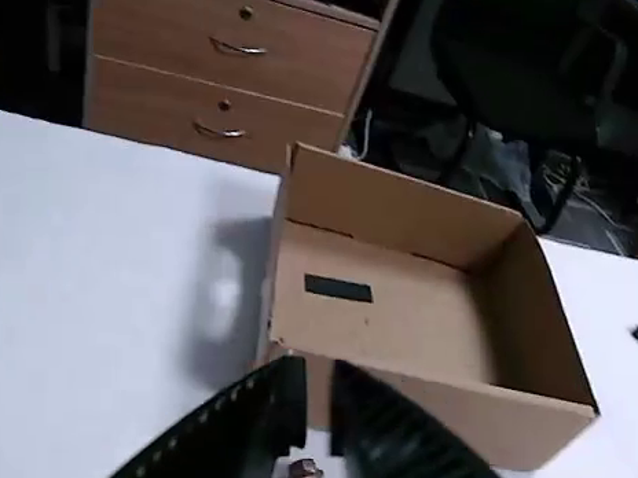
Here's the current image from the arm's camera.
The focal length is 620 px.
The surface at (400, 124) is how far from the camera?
About 83.0 in.
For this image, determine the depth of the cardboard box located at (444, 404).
About 12.8 in.
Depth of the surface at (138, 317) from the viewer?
About 14.5 in.
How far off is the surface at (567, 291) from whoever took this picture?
About 20.7 in.
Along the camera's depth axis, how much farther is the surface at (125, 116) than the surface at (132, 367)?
About 36.2 in.
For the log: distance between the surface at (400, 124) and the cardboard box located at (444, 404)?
About 73.1 in.
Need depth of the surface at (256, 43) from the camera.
About 46.6 in.
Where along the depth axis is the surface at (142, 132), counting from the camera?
About 50.6 in.
